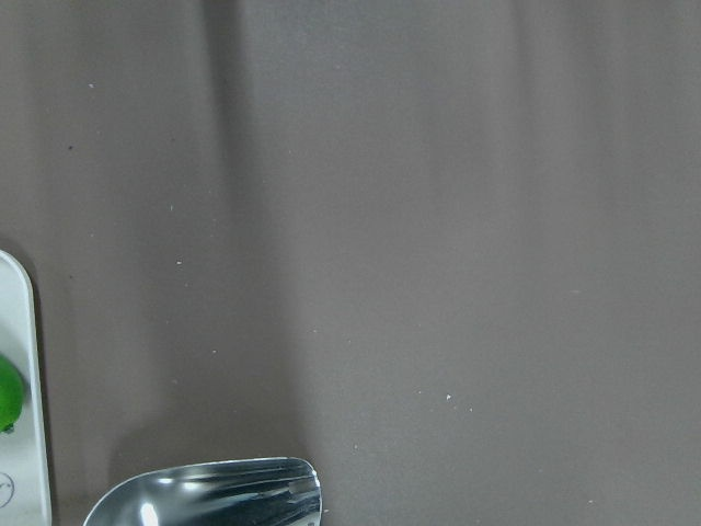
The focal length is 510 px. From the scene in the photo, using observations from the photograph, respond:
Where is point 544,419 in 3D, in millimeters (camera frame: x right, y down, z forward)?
(131, 107, 344)

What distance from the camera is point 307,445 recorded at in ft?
1.139

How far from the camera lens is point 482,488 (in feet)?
1.138

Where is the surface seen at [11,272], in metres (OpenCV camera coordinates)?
(-0.230, 0.007, 0.341)

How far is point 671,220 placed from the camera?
0.335 m

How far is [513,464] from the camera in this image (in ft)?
1.134

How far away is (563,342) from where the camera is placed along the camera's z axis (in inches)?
13.42

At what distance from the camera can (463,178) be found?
33.6cm

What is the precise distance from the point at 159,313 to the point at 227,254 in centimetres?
6.2

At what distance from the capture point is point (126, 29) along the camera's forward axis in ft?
1.097

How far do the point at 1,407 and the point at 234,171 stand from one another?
0.684 feet

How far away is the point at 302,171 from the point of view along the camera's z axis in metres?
0.337

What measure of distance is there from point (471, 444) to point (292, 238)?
0.185 metres

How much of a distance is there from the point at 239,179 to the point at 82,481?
0.237 meters

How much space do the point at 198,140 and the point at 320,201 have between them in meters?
0.090

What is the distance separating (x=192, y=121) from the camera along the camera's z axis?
1.105 ft

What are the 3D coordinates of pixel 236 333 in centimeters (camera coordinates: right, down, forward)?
(-7.9, 4.9, 34.4)

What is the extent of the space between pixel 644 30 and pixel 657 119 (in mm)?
59
